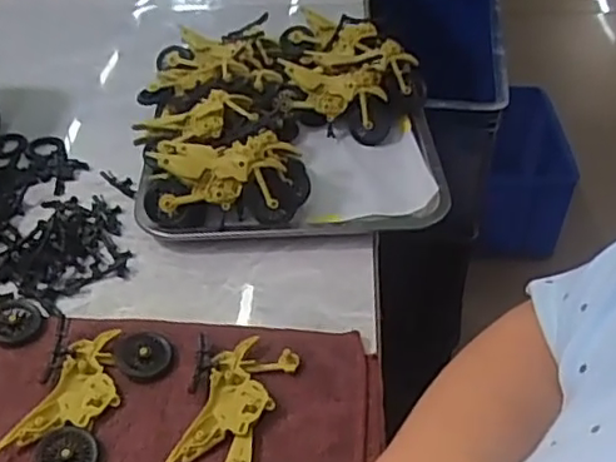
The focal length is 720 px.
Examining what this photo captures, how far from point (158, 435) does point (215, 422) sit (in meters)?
0.037

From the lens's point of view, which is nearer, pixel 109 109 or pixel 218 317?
pixel 218 317

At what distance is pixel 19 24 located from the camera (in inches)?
38.03

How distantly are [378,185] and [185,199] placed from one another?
0.582 ft

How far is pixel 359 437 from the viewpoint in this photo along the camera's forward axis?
1.445 ft

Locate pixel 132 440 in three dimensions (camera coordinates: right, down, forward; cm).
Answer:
(-10.9, 13.0, 43.9)

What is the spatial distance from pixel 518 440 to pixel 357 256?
9.87 inches

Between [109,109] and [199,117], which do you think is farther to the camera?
[109,109]

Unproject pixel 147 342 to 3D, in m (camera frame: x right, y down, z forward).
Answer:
(-0.111, 0.077, 0.489)

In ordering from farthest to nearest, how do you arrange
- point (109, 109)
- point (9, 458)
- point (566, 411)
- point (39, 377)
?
point (109, 109) > point (39, 377) > point (9, 458) > point (566, 411)

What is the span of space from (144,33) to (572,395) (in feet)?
2.429

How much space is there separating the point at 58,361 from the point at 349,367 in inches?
7.68

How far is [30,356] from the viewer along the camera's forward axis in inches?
19.45

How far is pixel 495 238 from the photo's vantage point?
167.5cm

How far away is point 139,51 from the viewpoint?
2.838ft

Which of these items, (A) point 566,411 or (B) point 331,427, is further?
(B) point 331,427

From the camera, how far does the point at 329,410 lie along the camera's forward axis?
455 millimetres

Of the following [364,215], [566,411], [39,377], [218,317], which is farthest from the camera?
[364,215]

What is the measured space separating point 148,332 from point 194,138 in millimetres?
195

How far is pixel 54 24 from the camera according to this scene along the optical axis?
96.0 cm

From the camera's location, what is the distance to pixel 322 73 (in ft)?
2.319

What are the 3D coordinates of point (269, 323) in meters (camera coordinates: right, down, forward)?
(-0.028, 0.068, 0.521)

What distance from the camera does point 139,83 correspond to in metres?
0.785
